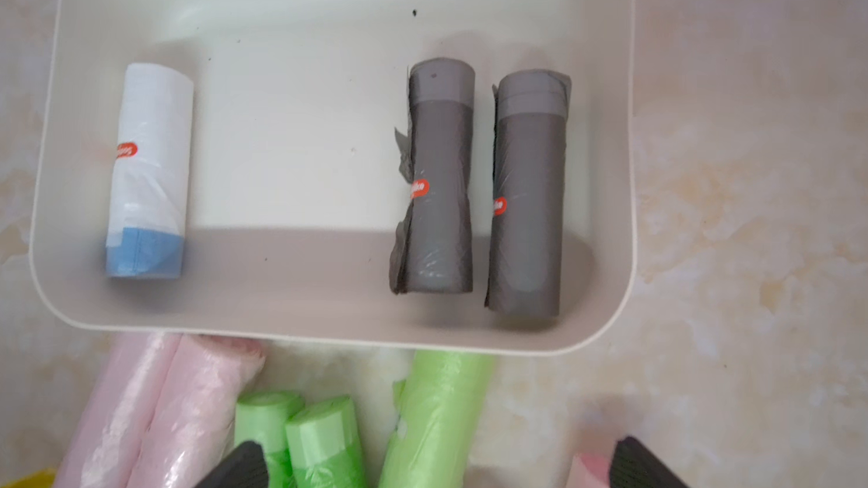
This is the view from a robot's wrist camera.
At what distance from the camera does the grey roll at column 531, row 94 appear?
25.3 cm
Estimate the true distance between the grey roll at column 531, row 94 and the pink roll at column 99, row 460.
36.5 cm
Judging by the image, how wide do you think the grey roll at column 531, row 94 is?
4.3 cm
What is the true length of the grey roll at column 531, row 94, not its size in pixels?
14.7 cm
